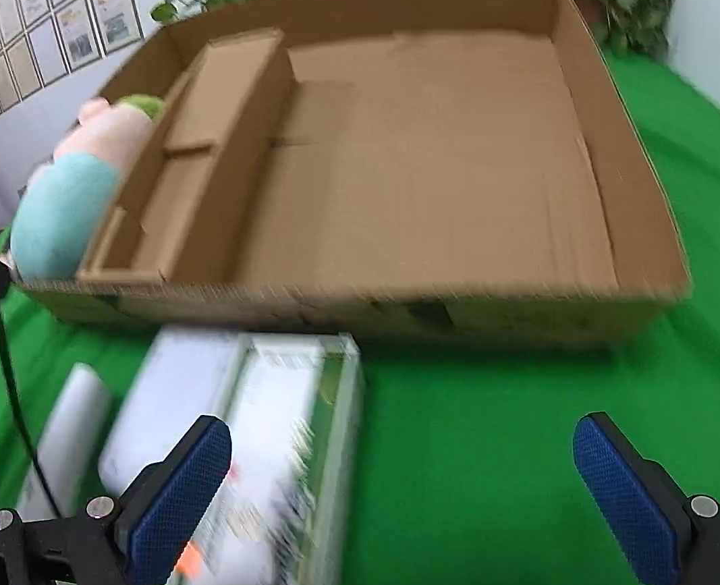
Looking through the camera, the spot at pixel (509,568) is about 5.7 in away.
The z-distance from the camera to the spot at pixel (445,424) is 7.6 in.
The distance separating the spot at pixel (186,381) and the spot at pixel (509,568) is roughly 7.1 in.
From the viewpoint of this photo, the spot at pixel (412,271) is 9.4 in away.
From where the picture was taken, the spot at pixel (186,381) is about 7.8 in away.
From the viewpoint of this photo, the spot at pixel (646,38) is 23.6 in away.
